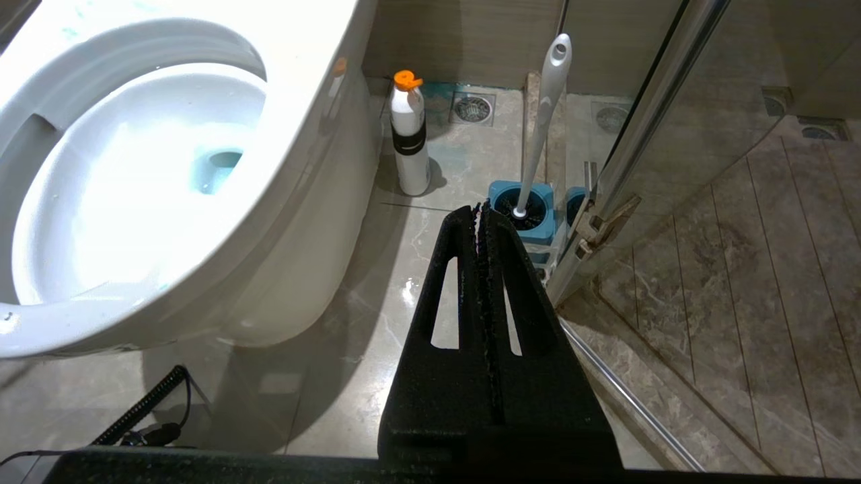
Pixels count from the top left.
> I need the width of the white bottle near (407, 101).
5.8cm, roughly.
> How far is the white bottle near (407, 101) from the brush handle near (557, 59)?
approx 29.7cm
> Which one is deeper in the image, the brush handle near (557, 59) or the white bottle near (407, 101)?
The white bottle is further away.
